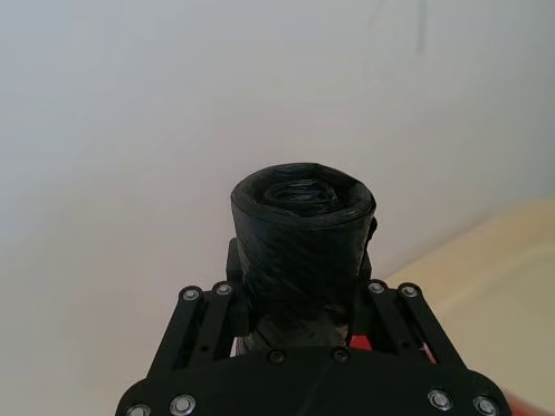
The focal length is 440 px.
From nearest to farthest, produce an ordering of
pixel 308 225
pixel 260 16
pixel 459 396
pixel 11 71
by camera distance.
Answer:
pixel 459 396, pixel 308 225, pixel 11 71, pixel 260 16

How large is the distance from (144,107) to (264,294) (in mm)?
280

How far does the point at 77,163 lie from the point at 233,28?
185 mm

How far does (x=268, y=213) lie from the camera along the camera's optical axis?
14.5 centimetres

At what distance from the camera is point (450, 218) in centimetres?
65.8

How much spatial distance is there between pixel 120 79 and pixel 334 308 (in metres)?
0.30

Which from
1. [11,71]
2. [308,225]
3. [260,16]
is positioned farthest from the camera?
[260,16]

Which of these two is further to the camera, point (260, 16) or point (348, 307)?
point (260, 16)

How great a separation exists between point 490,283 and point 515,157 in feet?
0.71

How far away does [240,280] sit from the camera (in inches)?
6.40

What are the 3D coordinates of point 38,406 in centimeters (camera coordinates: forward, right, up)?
(37.0, -20.3, -16.9)

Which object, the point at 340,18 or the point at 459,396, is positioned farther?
the point at 340,18

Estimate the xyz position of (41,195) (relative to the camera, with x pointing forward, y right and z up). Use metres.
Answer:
(0.352, -0.188, 0.010)

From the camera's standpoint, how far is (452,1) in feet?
1.78

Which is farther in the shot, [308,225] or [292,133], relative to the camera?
[292,133]

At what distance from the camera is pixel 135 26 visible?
364mm

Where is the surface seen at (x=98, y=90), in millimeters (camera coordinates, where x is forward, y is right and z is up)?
(361, -146, 96)

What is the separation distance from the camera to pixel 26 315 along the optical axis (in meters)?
0.36

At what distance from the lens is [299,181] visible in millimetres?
164

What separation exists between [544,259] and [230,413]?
688 millimetres

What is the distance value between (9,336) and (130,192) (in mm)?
150

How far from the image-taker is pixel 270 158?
0.47 m

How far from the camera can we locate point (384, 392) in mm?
107
